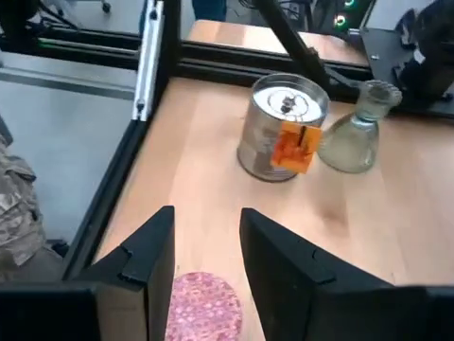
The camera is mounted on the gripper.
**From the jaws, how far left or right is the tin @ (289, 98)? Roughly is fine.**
About 93 mm to the right, I think.

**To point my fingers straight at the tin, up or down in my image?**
Shift up, then it points at the tin.

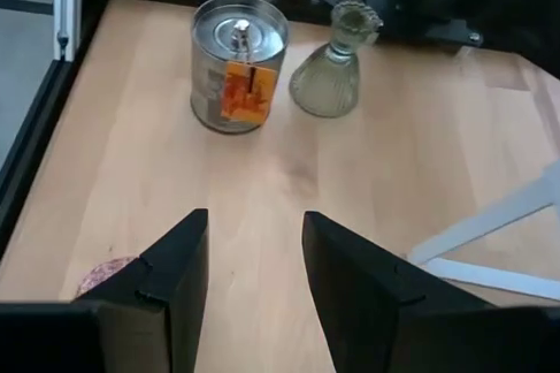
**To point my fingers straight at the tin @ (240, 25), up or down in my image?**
Shift up, then it points at the tin.

